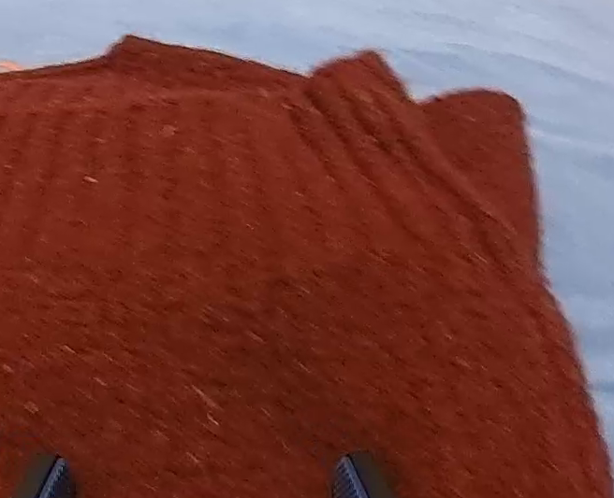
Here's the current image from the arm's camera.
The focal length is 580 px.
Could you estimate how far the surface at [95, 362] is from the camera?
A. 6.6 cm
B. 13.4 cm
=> B
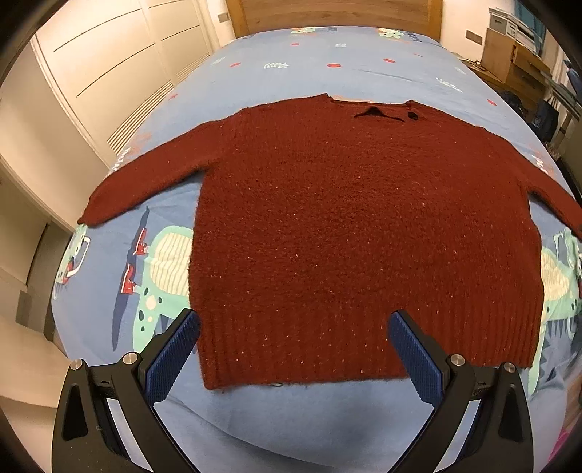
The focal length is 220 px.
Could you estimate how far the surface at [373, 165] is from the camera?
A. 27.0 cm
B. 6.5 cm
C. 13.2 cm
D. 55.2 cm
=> A
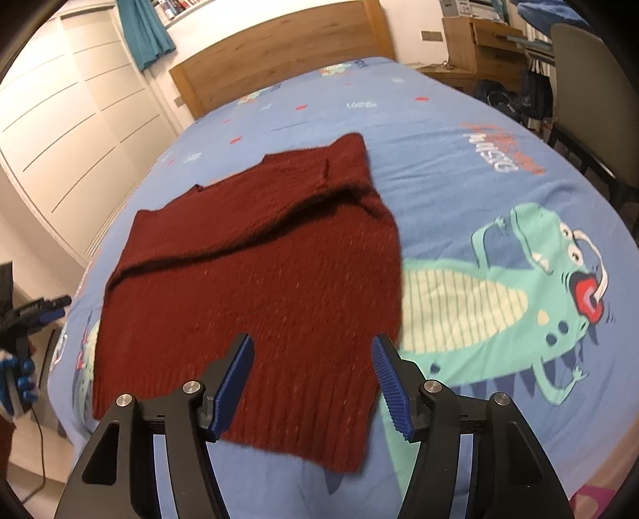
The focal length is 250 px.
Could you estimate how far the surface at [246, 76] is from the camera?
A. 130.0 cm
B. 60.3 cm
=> A
